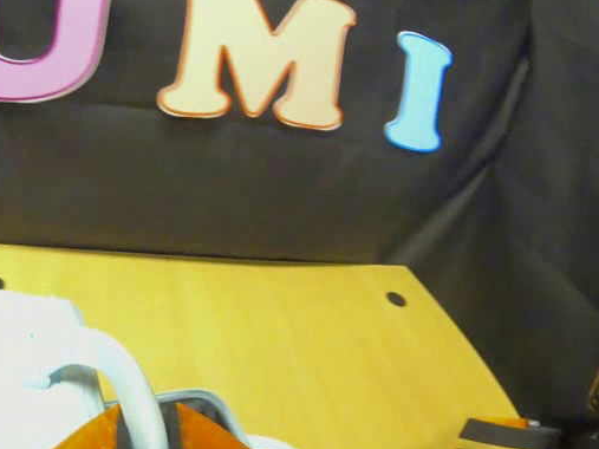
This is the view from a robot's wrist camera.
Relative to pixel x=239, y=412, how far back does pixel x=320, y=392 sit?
0.078 meters
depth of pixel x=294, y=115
0.632 meters
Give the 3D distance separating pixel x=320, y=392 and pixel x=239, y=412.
0.135 meters
